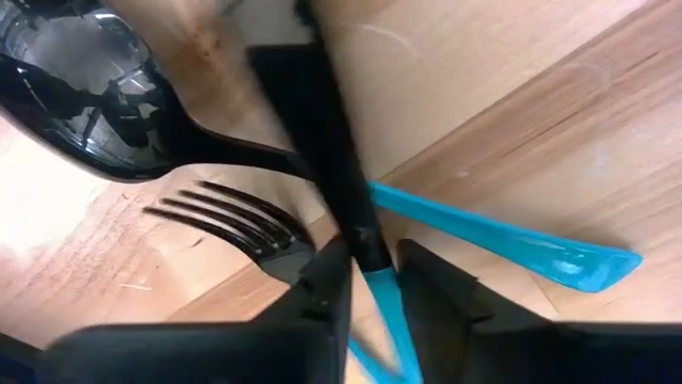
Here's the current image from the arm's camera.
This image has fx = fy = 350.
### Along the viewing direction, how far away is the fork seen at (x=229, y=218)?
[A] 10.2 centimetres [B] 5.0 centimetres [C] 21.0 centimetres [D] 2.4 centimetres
[A]

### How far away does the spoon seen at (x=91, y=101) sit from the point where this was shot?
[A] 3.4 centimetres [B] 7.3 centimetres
[B]

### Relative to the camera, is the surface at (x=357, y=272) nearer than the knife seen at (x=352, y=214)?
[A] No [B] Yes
[A]

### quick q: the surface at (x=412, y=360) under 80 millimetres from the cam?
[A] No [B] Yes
[A]

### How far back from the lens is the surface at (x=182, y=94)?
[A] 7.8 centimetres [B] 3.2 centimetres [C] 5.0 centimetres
[A]

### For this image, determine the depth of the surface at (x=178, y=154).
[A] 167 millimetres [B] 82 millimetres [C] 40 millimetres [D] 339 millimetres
[B]

